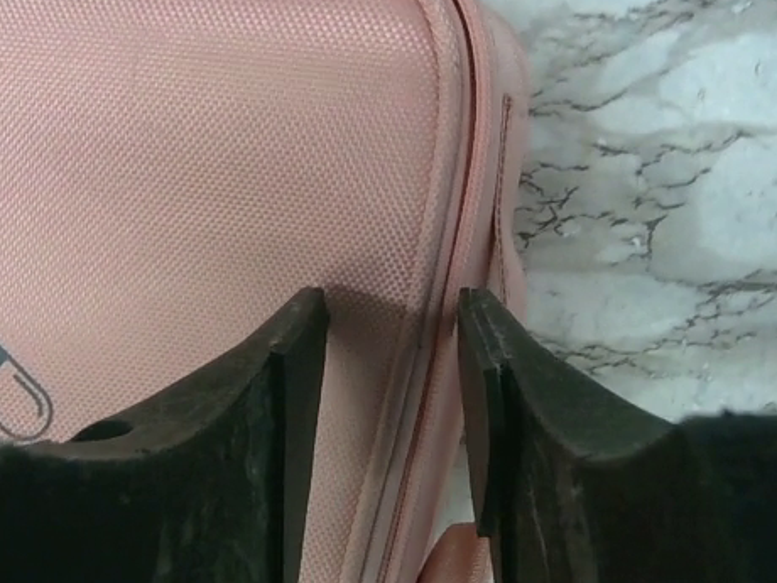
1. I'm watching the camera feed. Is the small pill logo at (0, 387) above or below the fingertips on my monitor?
below
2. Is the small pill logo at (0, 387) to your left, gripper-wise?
yep
